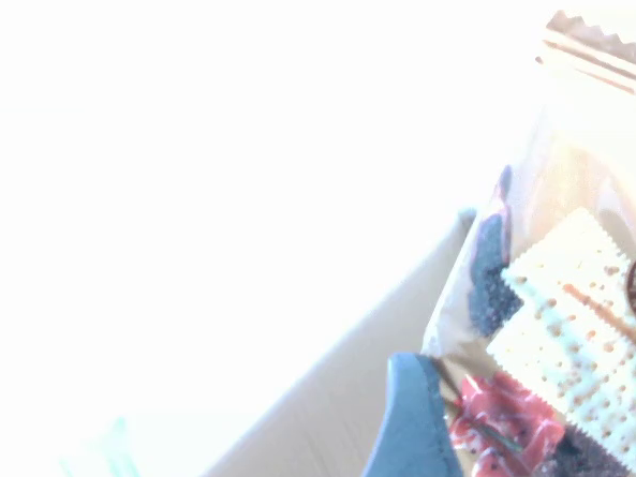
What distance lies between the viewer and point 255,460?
38.1 cm

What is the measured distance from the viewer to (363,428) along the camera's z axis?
16.08 inches

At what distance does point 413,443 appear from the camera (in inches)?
3.21

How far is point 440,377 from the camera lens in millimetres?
101

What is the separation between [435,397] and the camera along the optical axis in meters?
0.093

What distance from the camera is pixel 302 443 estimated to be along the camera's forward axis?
388mm

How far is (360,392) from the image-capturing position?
0.409 meters
